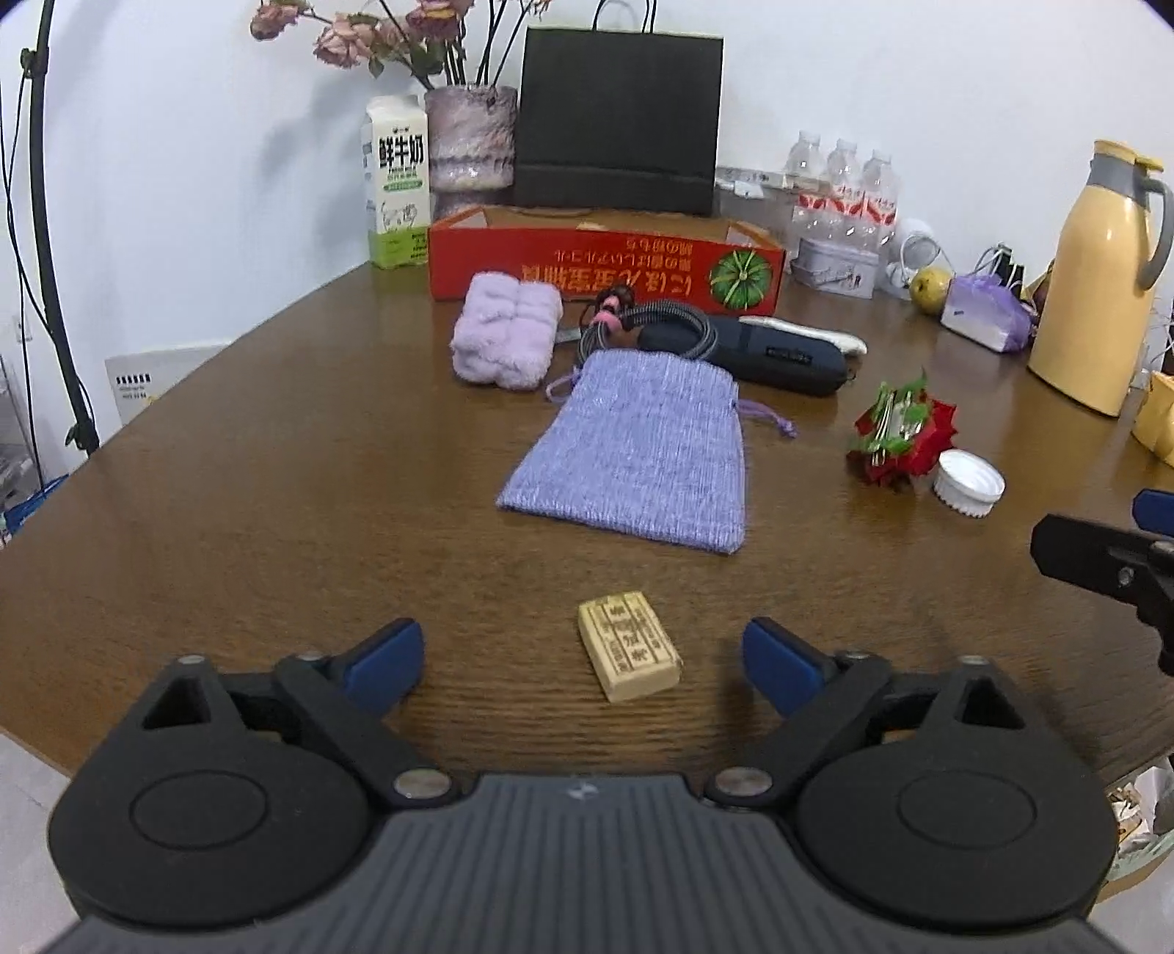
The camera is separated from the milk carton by 59.7 cm.
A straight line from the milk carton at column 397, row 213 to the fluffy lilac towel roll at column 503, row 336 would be 43.9 cm long.
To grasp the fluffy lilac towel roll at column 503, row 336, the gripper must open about 5.6 cm.
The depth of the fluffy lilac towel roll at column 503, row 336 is 29.7 cm.
